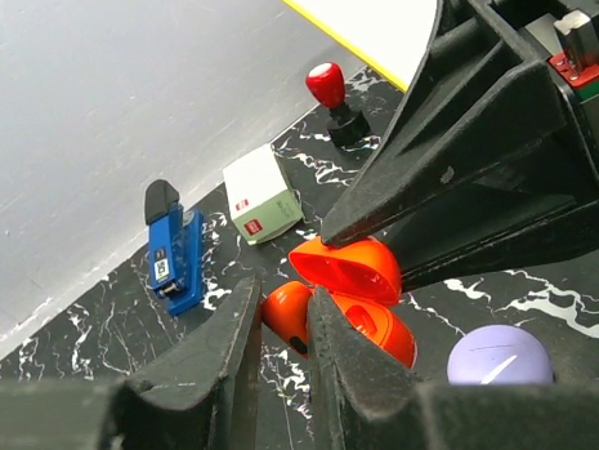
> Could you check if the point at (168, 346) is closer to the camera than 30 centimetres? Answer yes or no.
no
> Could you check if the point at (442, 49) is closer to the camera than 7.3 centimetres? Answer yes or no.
no
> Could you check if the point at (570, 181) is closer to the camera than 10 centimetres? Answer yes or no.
no
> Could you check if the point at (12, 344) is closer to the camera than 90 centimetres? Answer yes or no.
yes
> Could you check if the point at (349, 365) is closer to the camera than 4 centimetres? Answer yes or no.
no
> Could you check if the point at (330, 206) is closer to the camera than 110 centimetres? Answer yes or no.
yes
